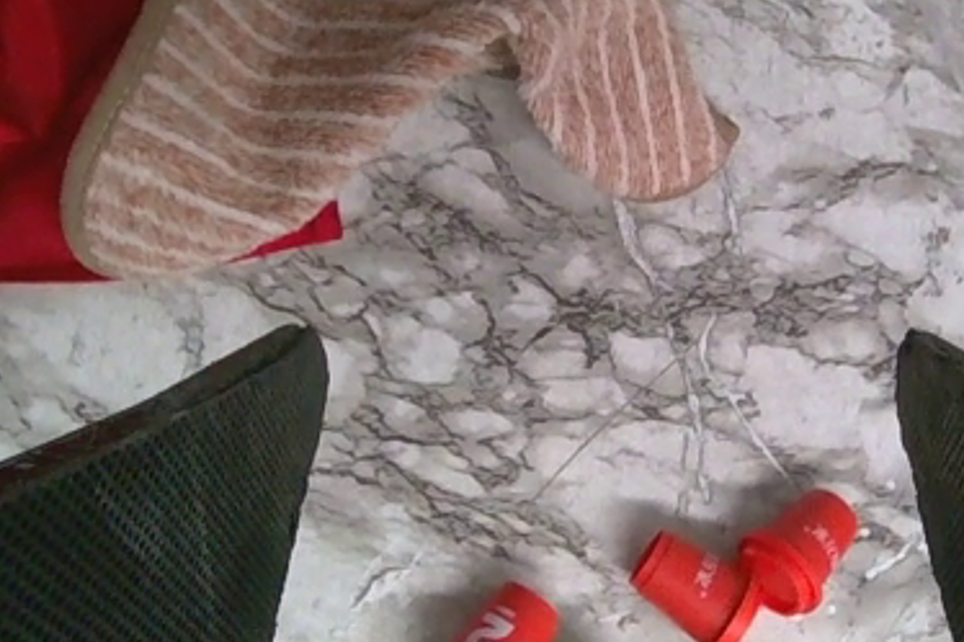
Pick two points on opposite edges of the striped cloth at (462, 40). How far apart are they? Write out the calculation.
Real span: about 19.4 cm
Endpoints: (105, 94), (668, 9)
Span in pixels = sqrt((668 - 105)^2 + (94 - 9)^2) = 569 px
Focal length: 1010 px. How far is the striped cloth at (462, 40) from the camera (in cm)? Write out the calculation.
Depth = focal length * real span / span in pixels = 1010 * 19.4 / 569 = 34.4 cm
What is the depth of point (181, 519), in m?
0.102
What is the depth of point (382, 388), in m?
0.372
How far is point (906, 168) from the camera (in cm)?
47.1
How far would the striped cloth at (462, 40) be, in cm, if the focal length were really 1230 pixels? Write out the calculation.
Depth = focal length * real span / span in pixels = 1230 * 19.4 / 569 = 41.9 cm
